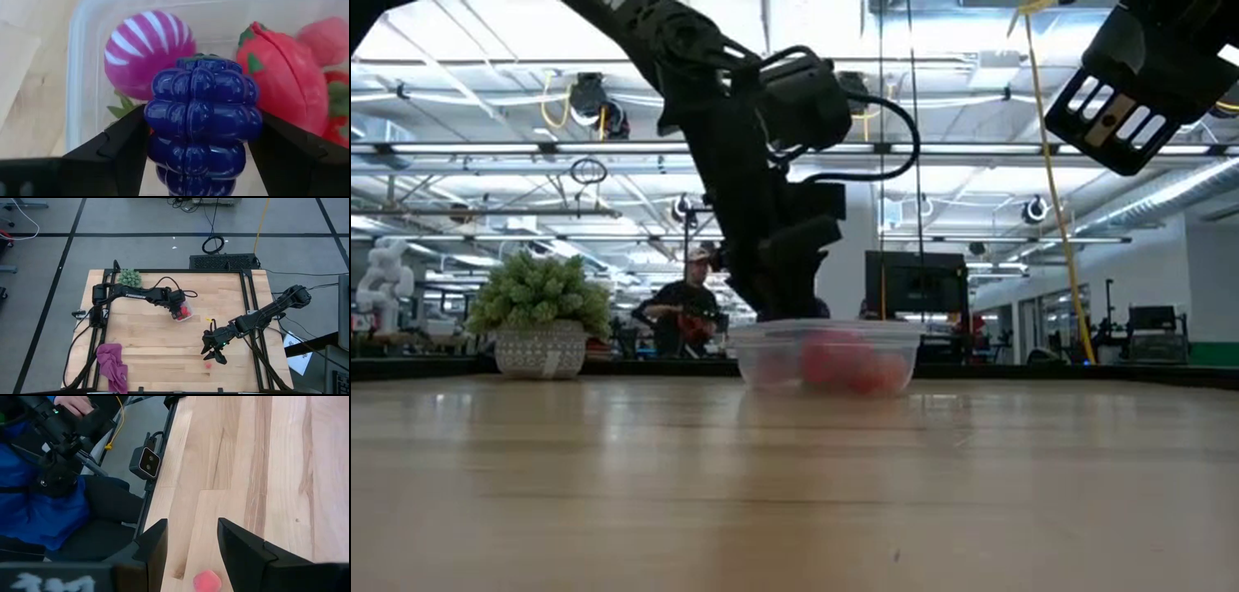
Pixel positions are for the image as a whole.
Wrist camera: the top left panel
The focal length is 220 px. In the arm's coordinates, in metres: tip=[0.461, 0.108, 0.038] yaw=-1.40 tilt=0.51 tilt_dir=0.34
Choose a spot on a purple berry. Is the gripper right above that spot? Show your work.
Purple berry: pixel (200, 123)
Where the gripper would land: (200, 116)
Offset right in the image ≈ 0.000 m
Offset up in the image ≈ -0.001 m
Image right, in the arm's axes = (cos(yaw), sin(yaw)) = (cos(-1.40), sin(-1.40)) = (0.170, -0.985)
Image up, in the arm's axes = (-sin(yaw), cos(yaw)) = (0.985, 0.170)
Move = offset right × image right + offset up × image up = 0.000 × (0.170, -0.985) + (-0.001) × (0.985, 0.170) = (-0.001, 0.000) m
Goal = tip + move = (0.461, 0.108) + (-0.001, 0.000) = (0.460, 0.108) m
Length of the move = √((-0.001)² + 0.000²) = 0.001 m
Lined up (within 0.02 m)? 0.001 < 0.02, so yes
